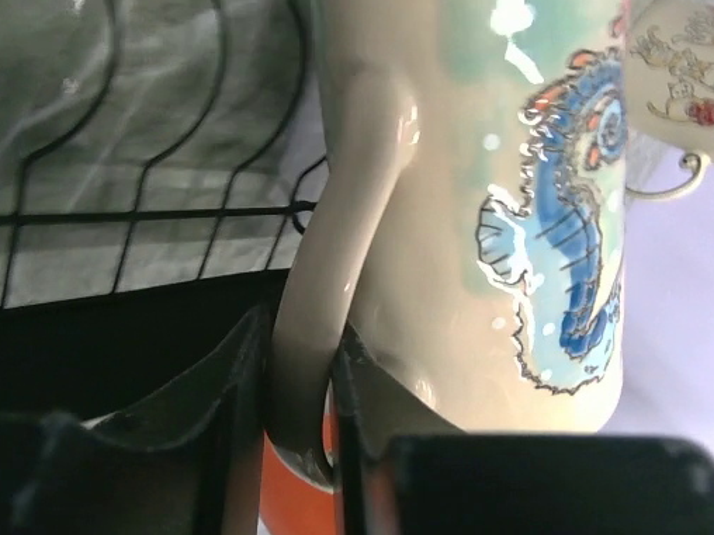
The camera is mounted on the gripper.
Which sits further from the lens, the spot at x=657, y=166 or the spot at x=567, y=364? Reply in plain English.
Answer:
Of the pair the spot at x=567, y=364 and the spot at x=657, y=166, the one farther out is the spot at x=657, y=166.
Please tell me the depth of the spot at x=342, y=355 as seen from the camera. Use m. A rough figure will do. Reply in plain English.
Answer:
The camera sees the spot at x=342, y=355 at a depth of 0.11 metres.
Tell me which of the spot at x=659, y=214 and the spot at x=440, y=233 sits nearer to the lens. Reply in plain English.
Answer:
The spot at x=659, y=214 and the spot at x=440, y=233 differ in depth, and the closer of them is the spot at x=440, y=233.
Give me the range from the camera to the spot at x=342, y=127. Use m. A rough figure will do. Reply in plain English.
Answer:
The camera sees the spot at x=342, y=127 at a depth of 0.13 metres.
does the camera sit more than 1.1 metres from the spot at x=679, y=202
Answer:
No
